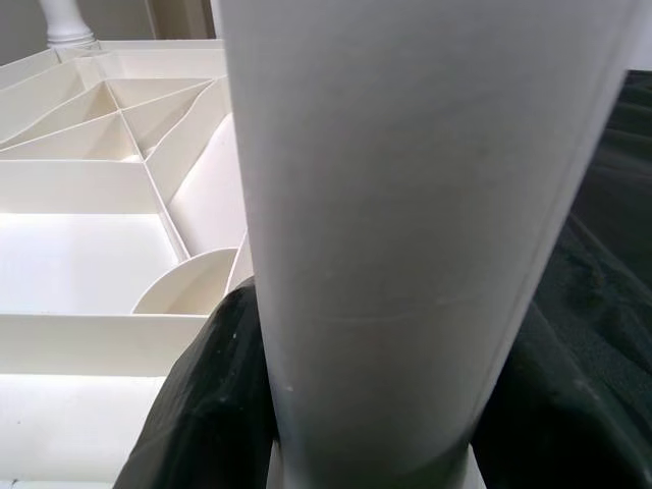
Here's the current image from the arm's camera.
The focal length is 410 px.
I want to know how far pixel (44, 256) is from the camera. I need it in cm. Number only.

21.3

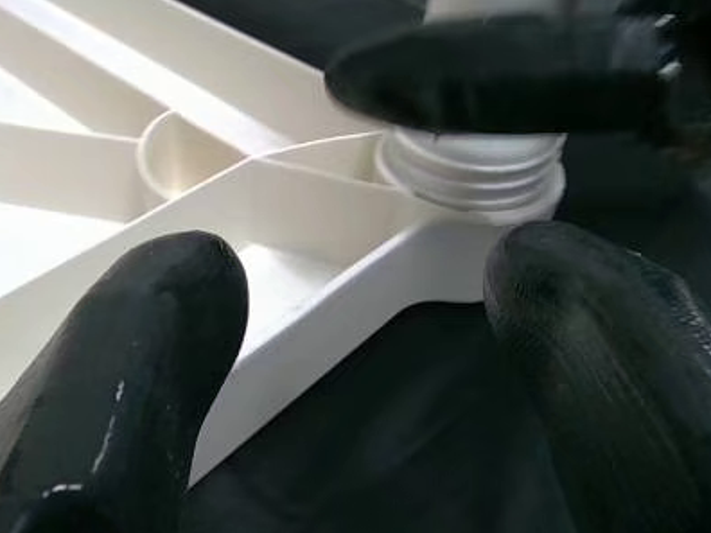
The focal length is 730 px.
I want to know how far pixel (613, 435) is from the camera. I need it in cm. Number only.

7.2

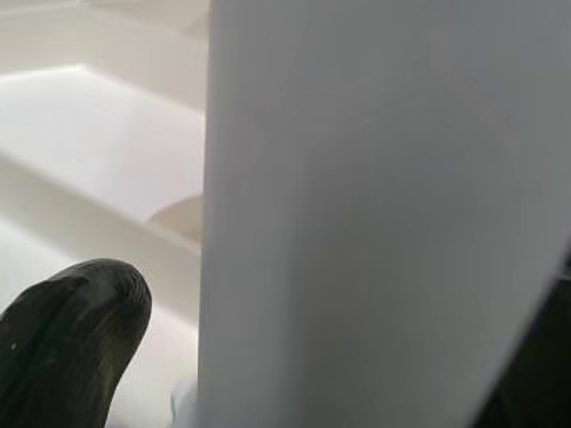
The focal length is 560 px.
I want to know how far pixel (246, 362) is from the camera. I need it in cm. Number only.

6.4

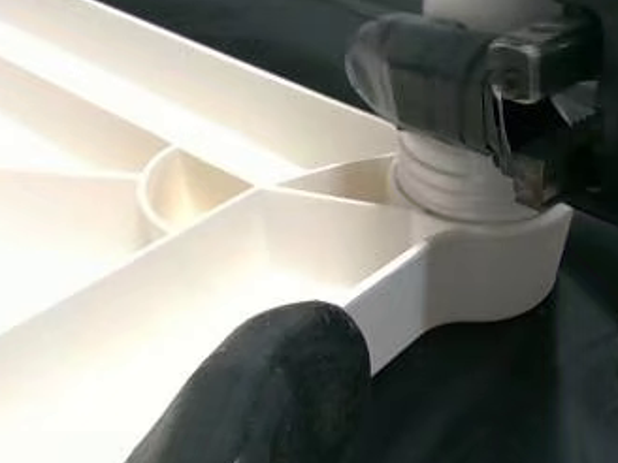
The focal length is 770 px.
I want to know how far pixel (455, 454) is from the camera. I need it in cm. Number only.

18.1

